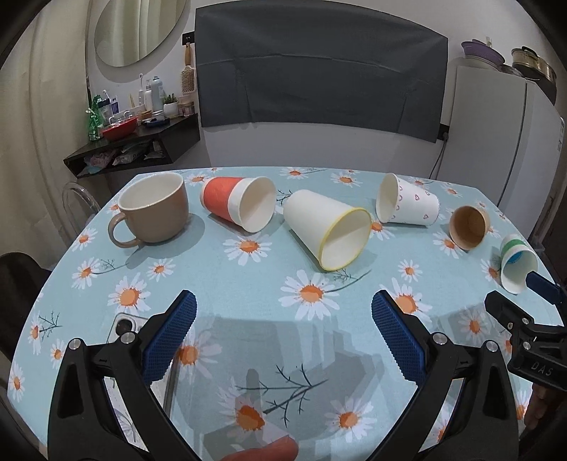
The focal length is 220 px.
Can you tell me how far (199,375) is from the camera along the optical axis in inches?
5.53

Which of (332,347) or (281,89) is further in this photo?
(281,89)

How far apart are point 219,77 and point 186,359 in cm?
97.2

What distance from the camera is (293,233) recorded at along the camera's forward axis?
0.286 m

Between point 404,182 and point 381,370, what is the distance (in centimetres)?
24.8

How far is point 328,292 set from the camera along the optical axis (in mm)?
213

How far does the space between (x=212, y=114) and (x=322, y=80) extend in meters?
0.499

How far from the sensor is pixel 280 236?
281 mm

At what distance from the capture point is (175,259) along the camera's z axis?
242 mm

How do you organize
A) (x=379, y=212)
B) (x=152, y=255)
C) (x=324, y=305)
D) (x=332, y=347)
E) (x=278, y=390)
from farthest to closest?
(x=379, y=212) → (x=152, y=255) → (x=324, y=305) → (x=332, y=347) → (x=278, y=390)

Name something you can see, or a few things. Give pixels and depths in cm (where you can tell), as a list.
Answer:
- light blue daisy cloth (284, 284): 22.1 cm
- phone (128, 326): 15.1 cm
- dark shelf (135, 145)
- clear chair (76, 202)
- tan mug (152, 207): 21.8 cm

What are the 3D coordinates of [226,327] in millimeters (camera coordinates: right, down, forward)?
(-50, 87, 179)

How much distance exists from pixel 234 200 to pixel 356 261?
159mm

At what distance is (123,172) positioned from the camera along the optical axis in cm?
92.8

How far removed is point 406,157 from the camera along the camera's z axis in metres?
0.918

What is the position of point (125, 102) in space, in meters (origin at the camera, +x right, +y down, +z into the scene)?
(-0.749, -0.614, 0.702)

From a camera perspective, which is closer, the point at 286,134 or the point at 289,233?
the point at 289,233

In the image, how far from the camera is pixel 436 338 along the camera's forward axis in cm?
6.1
